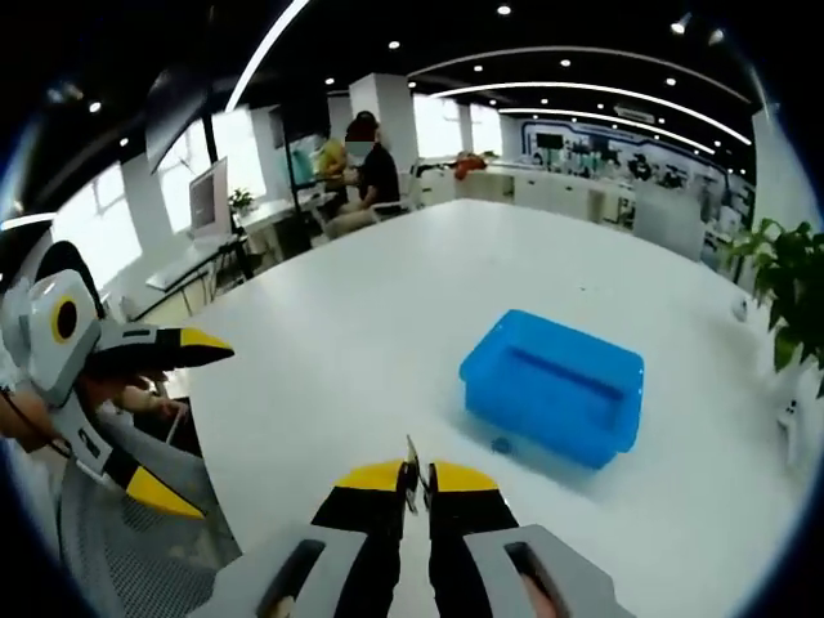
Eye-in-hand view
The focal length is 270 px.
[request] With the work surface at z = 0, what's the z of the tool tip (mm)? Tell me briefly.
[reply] The tool tip's height over the work surface is 102 millimetres.
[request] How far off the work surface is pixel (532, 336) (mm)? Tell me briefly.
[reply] Relative to the work surface, the height of pixel (532, 336) is 32 millimetres.
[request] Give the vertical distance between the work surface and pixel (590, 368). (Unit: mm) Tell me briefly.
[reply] Measured up from the work surface, pixel (590, 368) is at 19 millimetres.
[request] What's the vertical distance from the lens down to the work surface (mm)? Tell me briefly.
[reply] The camera is 226 millimetres above the work surface.
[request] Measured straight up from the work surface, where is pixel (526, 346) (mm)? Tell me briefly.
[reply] Measured up from the work surface, pixel (526, 346) is at 17 millimetres.
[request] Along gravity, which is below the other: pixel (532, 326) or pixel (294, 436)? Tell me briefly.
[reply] Of pixel (532, 326) and pixel (294, 436), pixel (294, 436) is lower.
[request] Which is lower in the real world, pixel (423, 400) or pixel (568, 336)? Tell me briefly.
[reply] The one that's lower is pixel (423, 400).
